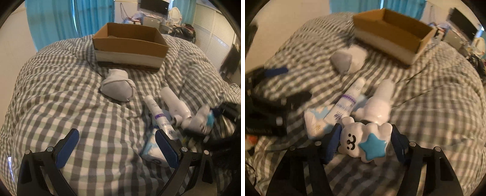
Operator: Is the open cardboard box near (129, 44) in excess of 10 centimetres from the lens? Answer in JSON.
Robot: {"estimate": true}
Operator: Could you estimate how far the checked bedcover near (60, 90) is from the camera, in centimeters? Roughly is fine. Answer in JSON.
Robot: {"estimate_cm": 16}
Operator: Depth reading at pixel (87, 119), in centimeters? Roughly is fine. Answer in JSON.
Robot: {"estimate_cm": 14}
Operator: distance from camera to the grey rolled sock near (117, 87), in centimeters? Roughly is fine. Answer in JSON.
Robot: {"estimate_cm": 20}
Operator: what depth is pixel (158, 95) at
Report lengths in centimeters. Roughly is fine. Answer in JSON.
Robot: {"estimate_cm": 23}
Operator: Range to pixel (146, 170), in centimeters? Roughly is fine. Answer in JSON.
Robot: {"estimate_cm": 11}
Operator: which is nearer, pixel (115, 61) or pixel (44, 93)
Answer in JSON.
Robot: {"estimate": "pixel (44, 93)"}
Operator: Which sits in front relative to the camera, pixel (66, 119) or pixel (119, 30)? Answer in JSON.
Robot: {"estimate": "pixel (66, 119)"}
